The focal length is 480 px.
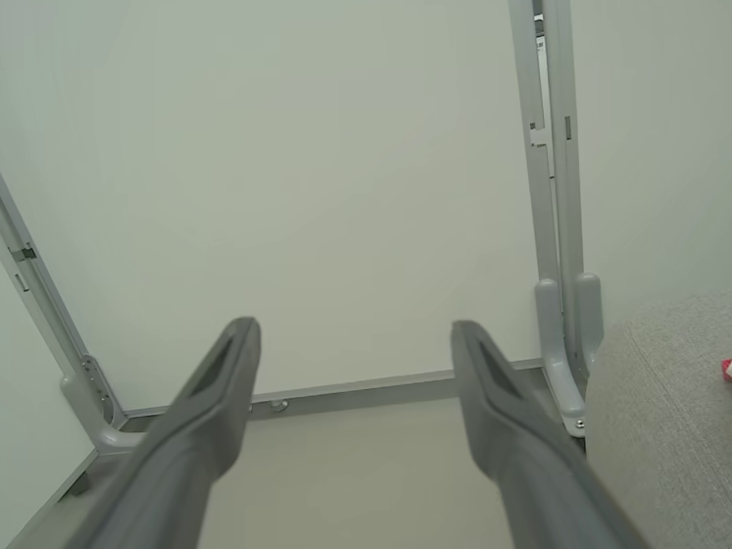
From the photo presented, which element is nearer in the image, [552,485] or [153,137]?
[552,485]

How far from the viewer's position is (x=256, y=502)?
0.819 m

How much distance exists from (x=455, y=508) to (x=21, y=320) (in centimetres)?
81.7

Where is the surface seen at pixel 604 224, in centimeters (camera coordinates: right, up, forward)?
(38.6, 8.0, 80.3)

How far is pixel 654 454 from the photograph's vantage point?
1.209 ft

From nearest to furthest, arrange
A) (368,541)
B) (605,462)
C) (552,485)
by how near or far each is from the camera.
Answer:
1. (552,485)
2. (605,462)
3. (368,541)

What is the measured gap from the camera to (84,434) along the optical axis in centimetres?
91.5

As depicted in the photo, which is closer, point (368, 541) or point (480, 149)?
point (368, 541)

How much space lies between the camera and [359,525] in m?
0.726

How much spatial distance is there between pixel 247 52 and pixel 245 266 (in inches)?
14.45

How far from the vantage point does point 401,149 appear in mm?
796

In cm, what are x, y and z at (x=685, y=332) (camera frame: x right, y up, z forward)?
(28.3, -5.2, 43.6)

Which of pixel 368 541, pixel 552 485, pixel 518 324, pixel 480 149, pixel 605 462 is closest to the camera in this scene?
pixel 552 485

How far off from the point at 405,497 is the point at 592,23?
0.767 m

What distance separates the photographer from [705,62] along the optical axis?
707mm

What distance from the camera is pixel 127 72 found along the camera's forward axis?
0.776 m

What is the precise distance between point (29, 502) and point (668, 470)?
945 mm

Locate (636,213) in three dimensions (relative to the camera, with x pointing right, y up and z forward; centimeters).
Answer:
(43.1, 9.7, 79.0)

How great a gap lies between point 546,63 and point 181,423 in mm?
798

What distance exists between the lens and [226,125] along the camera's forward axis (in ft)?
2.629

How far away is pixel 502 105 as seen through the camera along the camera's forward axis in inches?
29.96

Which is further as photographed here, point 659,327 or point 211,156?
point 211,156

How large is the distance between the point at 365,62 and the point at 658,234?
54.5cm
